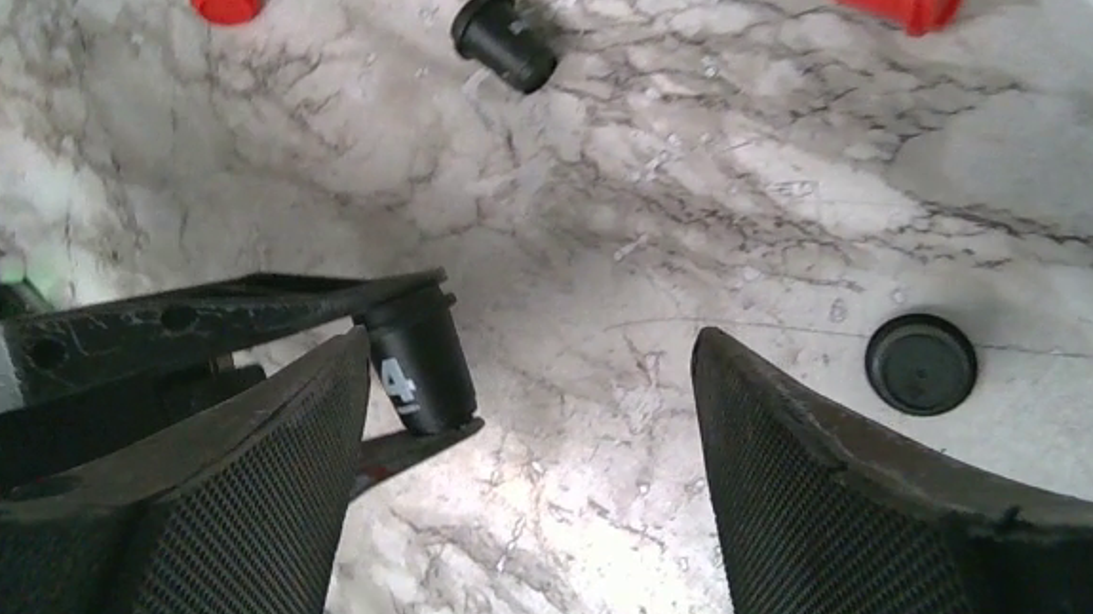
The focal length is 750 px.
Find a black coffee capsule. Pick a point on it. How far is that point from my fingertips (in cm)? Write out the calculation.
Where the fingertips would meet: at (513, 353), depth ~ 14.9 cm
Black coffee capsule: at (493, 35), depth ~ 32.8 cm
Ahead = object depth - fingertip depth = 32.8 - 14.9 = 17.9 cm
Right of the fingertips ~ -1.6 cm
Down from the fingertips ~ -11.8 cm
Straight-line distance = sqrt(ahead**2 + right**2 + down**2) = sqrt(17.9**2 + (-1.6)**2 + (-11.8)**2) = 21.5 cm
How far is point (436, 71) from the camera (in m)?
0.375
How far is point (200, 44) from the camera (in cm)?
44.9
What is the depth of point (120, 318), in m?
0.195
